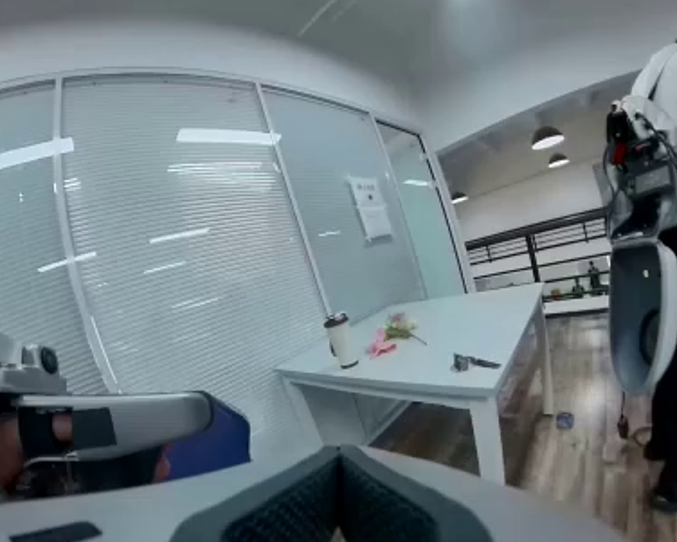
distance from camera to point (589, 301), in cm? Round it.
I'd estimate 220 centimeters.
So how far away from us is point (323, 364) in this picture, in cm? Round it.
It's about 100 centimeters away.
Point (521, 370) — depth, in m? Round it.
The depth is 1.67 meters.
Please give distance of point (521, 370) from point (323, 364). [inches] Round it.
63 inches or so.
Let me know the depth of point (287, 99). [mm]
Close to 1650 millimeters.
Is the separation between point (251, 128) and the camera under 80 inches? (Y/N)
Y.
